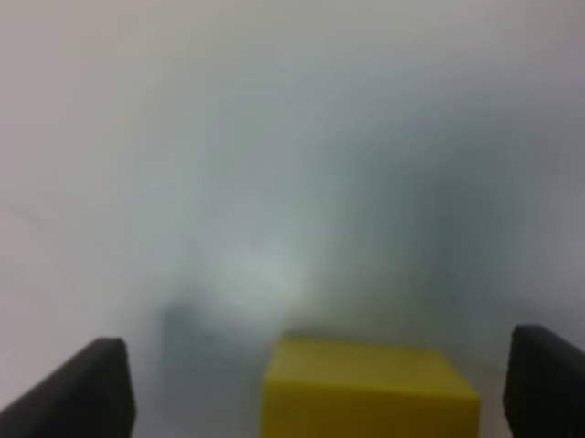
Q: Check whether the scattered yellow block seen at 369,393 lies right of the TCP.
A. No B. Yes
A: B
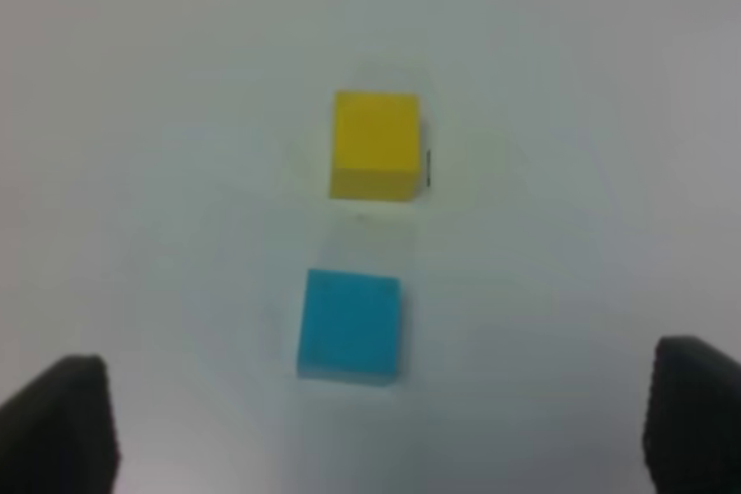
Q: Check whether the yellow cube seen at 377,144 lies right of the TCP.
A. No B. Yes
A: B
